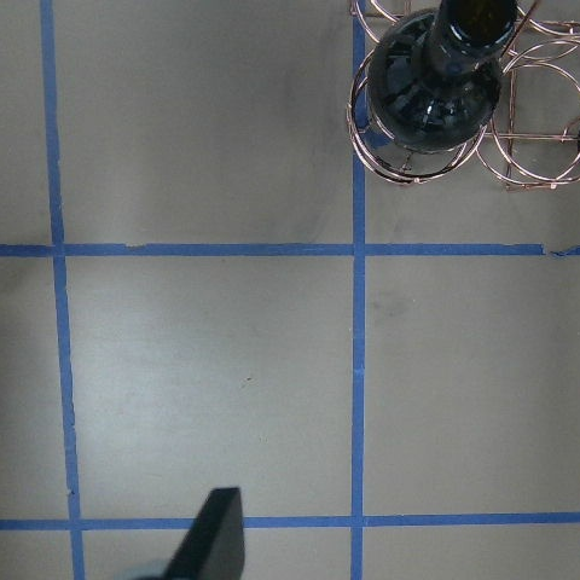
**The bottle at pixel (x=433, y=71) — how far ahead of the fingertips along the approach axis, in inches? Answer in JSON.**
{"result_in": 4.2}

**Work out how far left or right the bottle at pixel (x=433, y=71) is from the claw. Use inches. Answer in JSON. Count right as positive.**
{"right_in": 0.7}

